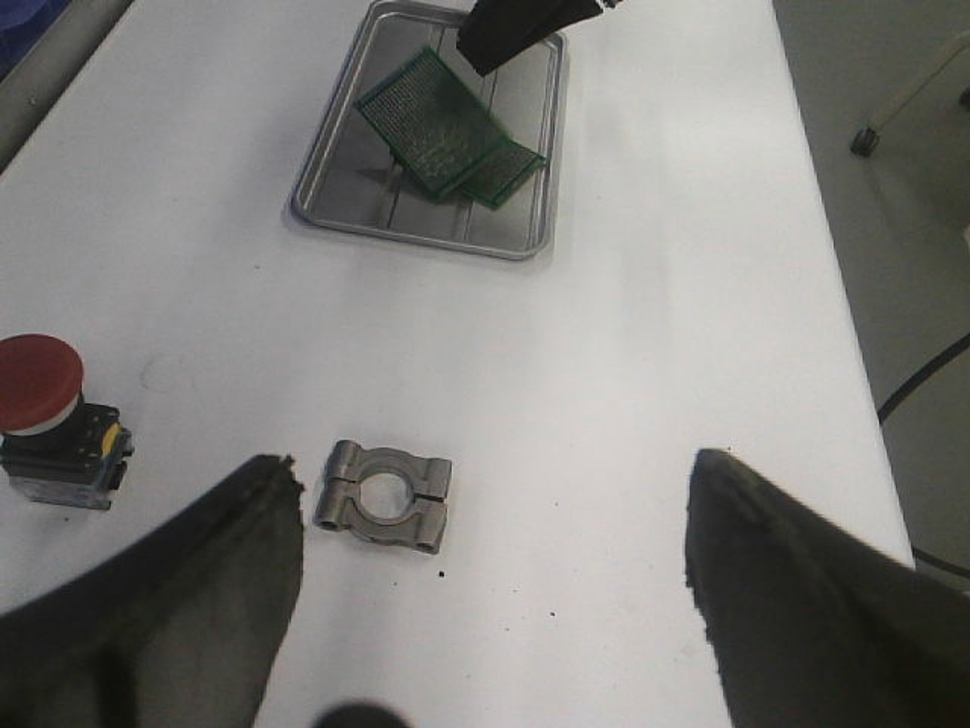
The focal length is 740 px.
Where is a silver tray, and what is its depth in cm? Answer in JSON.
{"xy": [352, 188], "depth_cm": 44.0}
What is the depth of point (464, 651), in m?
0.294
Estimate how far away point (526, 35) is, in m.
0.384
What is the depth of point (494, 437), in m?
0.353
